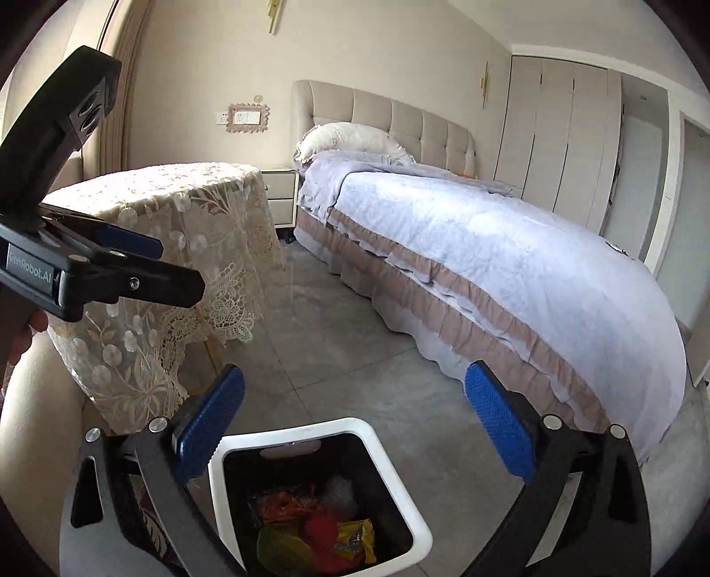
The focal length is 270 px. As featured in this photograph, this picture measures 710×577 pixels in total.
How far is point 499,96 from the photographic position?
7.427 ft

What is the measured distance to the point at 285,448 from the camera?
28.8cm

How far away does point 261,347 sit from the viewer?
2.665 feet

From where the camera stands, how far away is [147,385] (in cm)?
24.5

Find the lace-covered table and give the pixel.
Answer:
[177,213]

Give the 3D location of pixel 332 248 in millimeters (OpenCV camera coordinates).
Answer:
(-102, -210, 1268)

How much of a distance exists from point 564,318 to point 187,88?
2018 mm

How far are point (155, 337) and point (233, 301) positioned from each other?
0.120 m

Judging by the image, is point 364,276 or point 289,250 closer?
point 364,276

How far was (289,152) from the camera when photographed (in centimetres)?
165.2

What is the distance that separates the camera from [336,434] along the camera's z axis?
0.998 ft

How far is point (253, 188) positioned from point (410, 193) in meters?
0.579

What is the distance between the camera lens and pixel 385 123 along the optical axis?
1766mm

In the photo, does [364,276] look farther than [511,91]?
No

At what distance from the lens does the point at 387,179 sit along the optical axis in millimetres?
977

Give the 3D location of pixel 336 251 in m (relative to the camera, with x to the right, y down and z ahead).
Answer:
(-0.082, -0.191, 1.244)

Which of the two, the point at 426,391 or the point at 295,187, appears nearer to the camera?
the point at 426,391

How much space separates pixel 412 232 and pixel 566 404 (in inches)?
25.31
